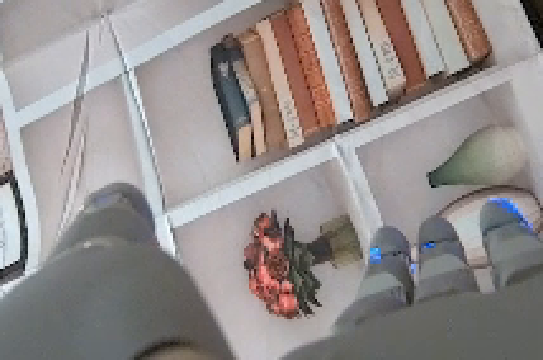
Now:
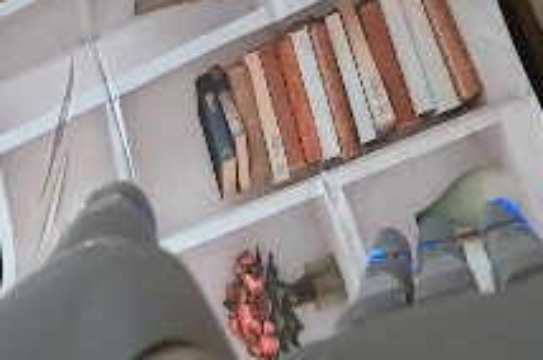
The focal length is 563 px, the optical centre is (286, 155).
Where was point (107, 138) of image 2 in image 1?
[124, 109]
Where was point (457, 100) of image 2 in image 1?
[467, 61]
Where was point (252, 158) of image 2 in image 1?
[266, 124]
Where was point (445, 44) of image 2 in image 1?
[454, 7]
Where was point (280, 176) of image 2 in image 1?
[294, 140]
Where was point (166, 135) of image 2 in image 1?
[181, 104]
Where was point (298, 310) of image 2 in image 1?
[315, 269]
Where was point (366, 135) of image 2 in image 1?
[378, 98]
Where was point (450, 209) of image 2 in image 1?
[461, 167]
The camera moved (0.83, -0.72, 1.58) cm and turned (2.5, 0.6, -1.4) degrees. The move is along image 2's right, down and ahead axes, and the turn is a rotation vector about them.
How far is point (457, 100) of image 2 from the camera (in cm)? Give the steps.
Match in image 1: (467, 61)
Lens distortion: small, but non-square pixels can throw off triangulation
Depth by eye ~ 48.9 cm
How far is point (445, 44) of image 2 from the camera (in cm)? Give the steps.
Match in image 1: (454, 7)
Lens distortion: small, but non-square pixels can throw off triangulation
Depth by eye ~ 50.3 cm
